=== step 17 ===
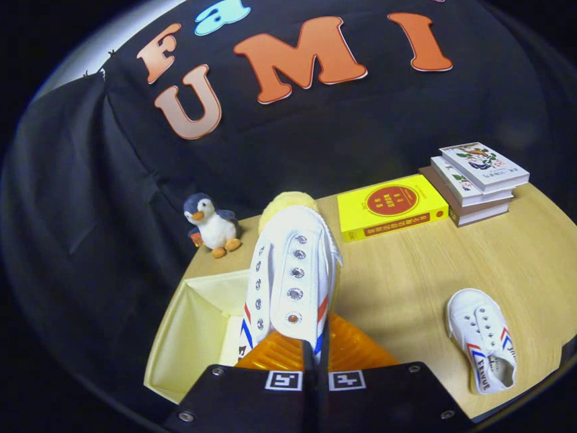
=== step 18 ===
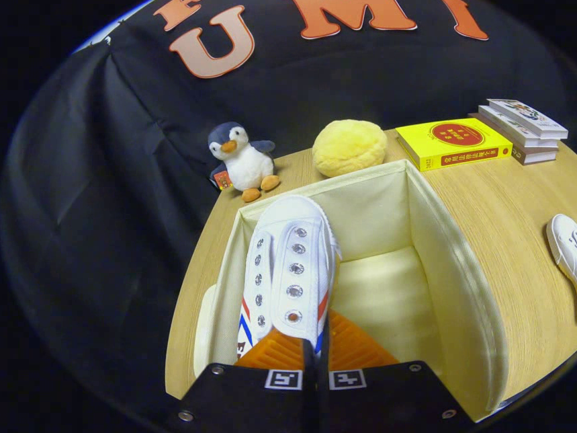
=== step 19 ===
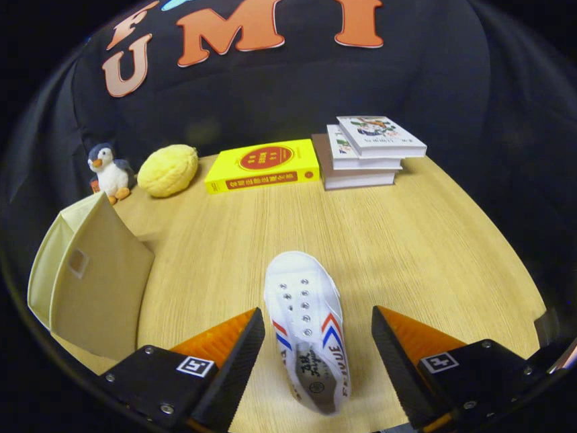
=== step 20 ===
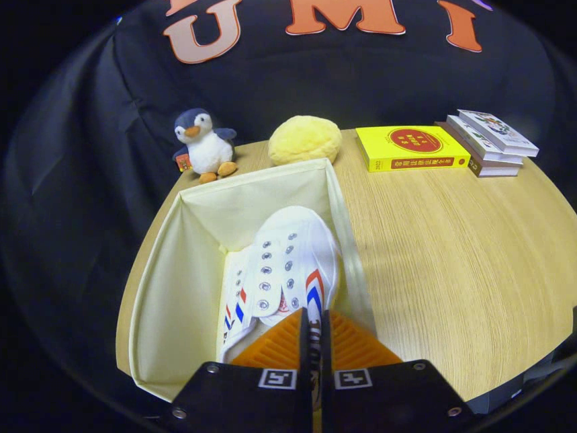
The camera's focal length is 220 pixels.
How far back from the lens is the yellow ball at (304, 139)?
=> 42.0 cm
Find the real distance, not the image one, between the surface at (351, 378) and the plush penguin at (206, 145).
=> 57.7 cm
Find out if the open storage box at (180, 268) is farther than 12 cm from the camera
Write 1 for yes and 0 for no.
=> 1
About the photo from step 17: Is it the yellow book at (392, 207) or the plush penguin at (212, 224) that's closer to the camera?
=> the yellow book
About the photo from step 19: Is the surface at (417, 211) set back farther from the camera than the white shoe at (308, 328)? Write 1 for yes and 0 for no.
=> 1
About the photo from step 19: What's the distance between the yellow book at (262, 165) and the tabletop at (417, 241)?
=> 36.7 cm
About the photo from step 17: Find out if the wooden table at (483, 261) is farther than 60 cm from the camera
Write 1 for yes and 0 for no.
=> 0
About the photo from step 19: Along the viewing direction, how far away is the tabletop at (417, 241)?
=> 31.3 cm
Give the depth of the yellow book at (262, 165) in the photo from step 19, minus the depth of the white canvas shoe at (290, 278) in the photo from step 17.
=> 35.9 cm
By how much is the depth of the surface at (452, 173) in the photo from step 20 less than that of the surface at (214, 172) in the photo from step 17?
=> 46.6 cm
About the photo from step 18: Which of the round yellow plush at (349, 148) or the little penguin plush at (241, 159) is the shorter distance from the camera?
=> the round yellow plush
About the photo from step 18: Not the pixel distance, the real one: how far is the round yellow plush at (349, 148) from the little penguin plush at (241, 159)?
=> 26.0 cm
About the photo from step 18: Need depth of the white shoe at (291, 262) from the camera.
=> 13.4 cm
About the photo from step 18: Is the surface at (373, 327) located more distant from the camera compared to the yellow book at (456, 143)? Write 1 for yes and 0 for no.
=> 0
